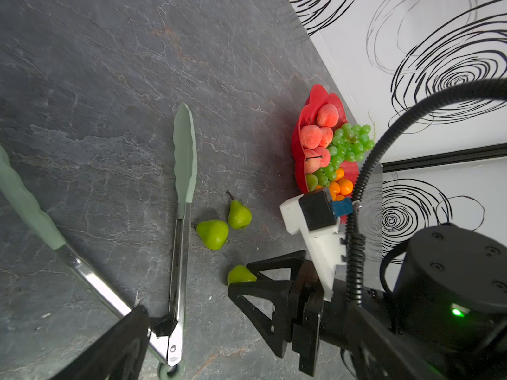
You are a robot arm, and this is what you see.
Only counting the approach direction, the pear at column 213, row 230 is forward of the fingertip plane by 12 centimetres.
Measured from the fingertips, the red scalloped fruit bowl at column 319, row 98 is 40 centimetres away.
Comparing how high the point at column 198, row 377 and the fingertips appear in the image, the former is lower.
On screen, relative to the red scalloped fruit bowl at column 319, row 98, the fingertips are lower.
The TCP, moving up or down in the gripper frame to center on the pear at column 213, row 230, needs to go 5 centimetres down.
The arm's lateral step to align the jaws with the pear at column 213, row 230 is 4 centimetres left.
